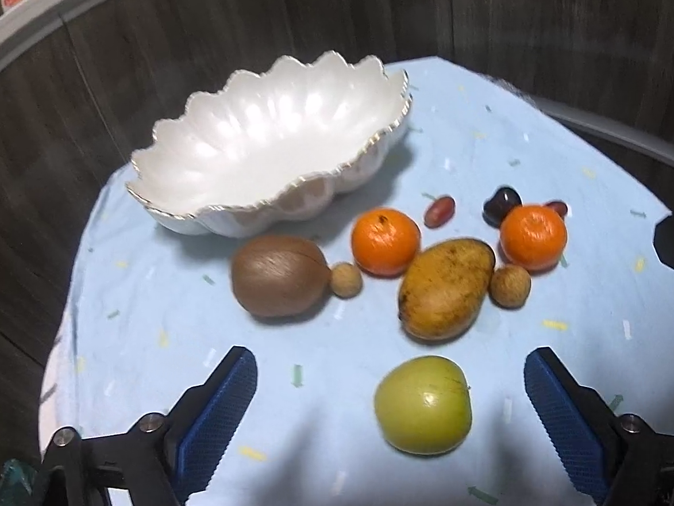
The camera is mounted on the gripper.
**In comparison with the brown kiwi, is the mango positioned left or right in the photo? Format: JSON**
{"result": "right"}

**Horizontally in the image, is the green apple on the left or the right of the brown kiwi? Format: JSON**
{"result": "right"}

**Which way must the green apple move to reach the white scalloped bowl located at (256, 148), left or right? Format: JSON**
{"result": "left"}

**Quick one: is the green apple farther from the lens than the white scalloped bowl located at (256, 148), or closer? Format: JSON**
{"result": "closer"}

